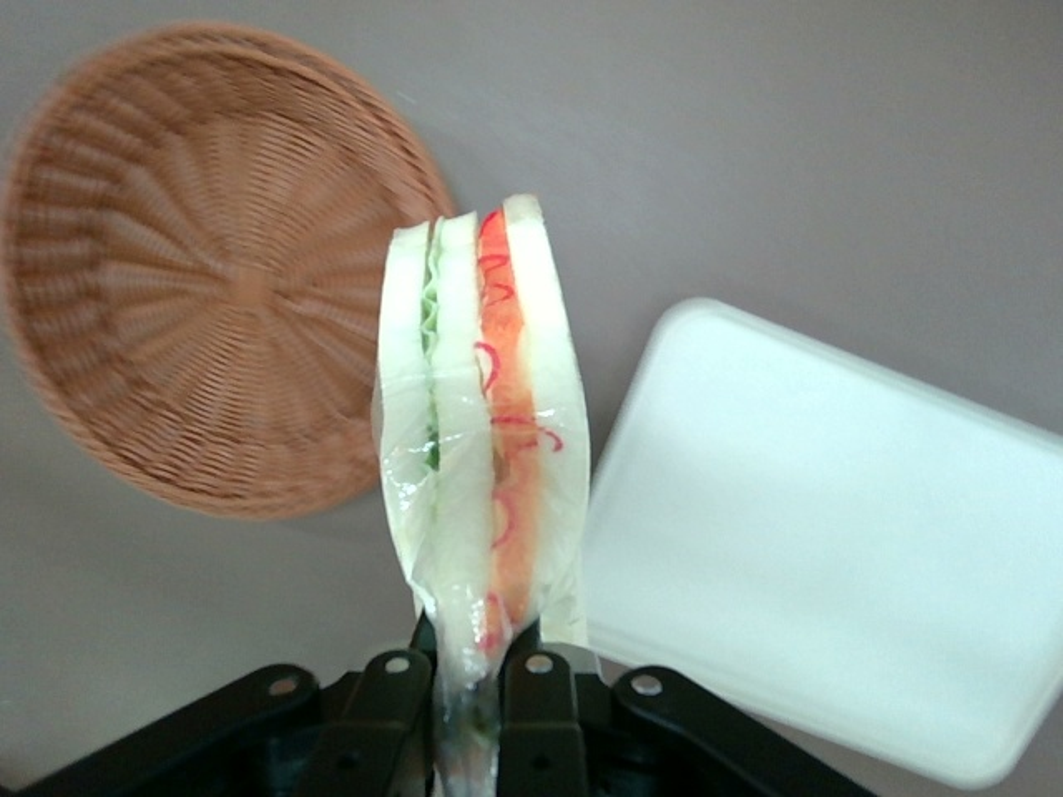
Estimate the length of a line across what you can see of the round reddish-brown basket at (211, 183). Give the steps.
True size ≈ 28.6 cm
Edge pixels: (147, 488), (273, 36)
Apparent size = √((273 - 147)² + (488 - 36)²) = 469 px
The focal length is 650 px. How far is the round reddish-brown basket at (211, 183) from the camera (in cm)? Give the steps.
Distance = focal length · true size / apparent size = 650 · 28.6 / 469 = 39.6 cm
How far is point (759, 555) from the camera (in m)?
0.47
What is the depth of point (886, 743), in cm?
49.4
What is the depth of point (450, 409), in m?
0.15
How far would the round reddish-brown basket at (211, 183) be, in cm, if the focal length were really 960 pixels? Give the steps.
Distance = focal length · true size / apparent size = 960 · 28.6 / 469 = 58.5 cm
